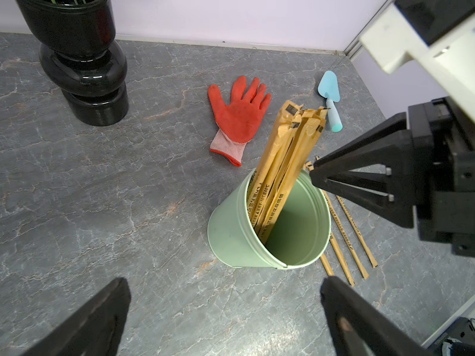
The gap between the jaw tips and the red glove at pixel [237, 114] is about 379 mm.
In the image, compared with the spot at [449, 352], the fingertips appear higher.
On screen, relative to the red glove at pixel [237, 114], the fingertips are lower.
